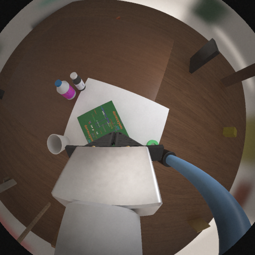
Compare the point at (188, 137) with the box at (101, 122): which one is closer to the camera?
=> The box at (101, 122)
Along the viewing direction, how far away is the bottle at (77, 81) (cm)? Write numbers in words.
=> Thirty-seven centimetres
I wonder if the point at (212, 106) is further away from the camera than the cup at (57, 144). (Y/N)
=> Y
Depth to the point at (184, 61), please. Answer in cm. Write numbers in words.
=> One hundred forty-three centimetres
